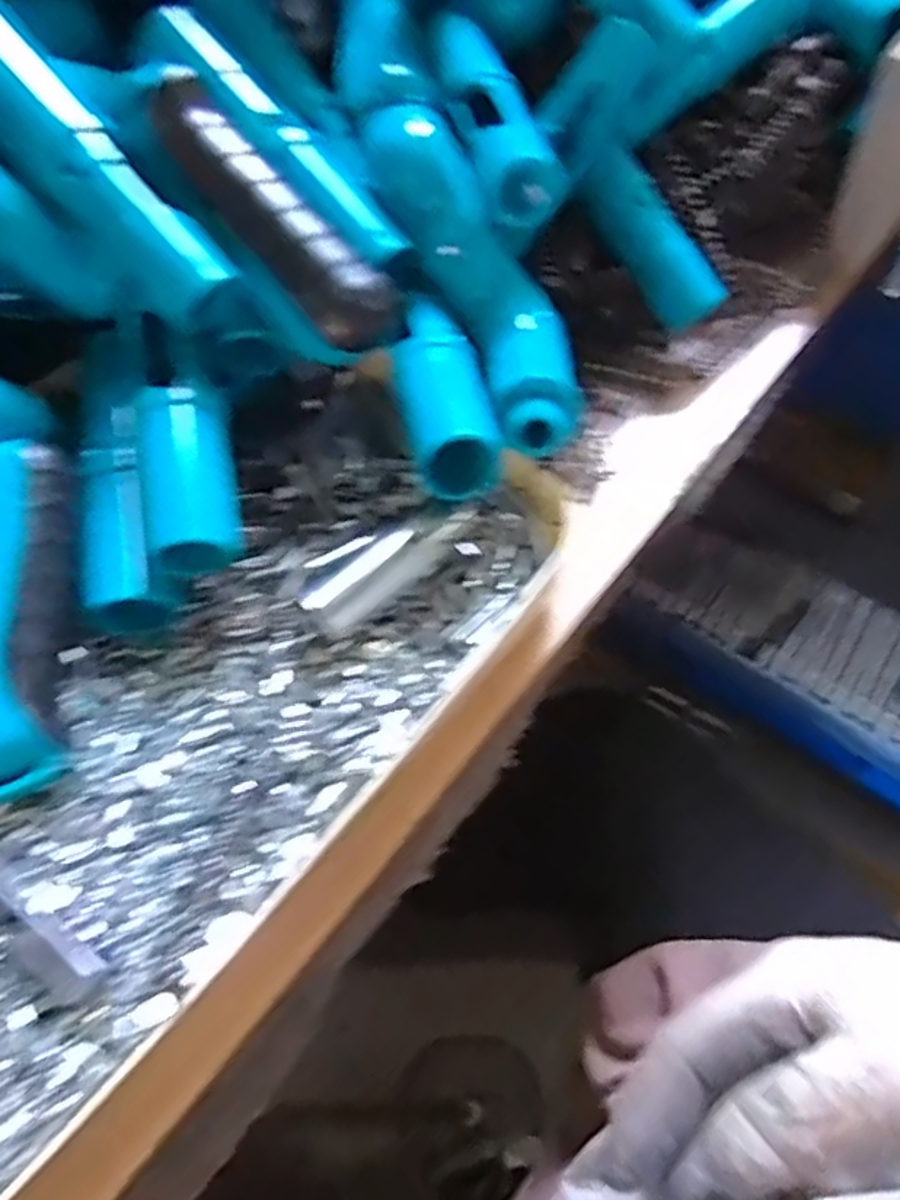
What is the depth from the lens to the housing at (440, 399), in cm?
30.7
